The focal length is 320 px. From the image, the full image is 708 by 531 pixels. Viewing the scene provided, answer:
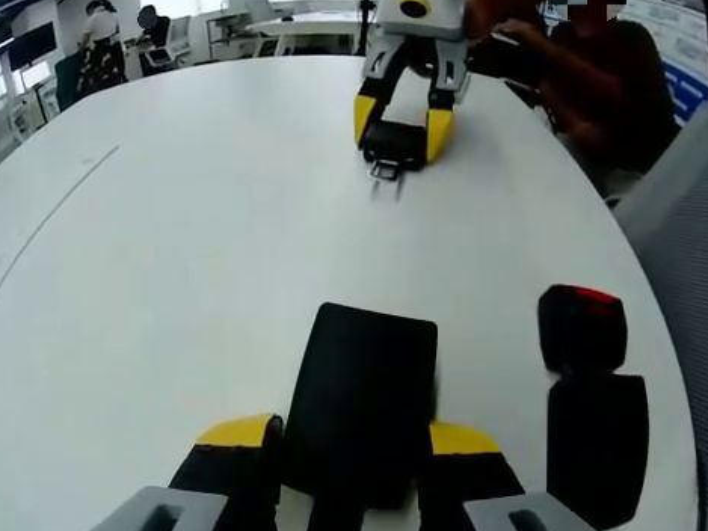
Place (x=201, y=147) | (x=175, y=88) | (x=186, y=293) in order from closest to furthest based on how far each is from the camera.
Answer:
(x=186, y=293)
(x=201, y=147)
(x=175, y=88)

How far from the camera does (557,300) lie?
14.3 cm

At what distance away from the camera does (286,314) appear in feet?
0.536

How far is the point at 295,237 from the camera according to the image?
0.201 metres

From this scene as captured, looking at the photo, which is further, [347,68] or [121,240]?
[347,68]

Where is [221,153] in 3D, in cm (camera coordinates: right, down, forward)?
(-12.7, -10.9, 27.6)

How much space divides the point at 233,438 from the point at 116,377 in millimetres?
101

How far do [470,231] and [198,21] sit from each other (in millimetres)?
4922

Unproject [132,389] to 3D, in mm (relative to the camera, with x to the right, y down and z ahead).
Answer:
(-113, 64, 126)

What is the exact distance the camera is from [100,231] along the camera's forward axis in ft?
0.663

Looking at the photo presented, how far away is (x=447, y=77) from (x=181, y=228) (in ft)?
0.831

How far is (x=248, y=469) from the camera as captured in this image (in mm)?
68

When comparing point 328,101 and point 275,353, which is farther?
point 328,101

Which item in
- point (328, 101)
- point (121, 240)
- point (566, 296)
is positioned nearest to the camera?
point (566, 296)

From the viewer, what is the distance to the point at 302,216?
21.5cm

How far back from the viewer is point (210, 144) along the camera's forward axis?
292mm

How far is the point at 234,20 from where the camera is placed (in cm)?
316.8

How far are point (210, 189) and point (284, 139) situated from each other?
0.318ft

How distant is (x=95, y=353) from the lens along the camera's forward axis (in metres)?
0.135

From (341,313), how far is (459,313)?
0.261ft

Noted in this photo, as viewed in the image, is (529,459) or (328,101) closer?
(529,459)

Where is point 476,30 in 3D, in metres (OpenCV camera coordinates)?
(0.122, -0.231, 0.235)
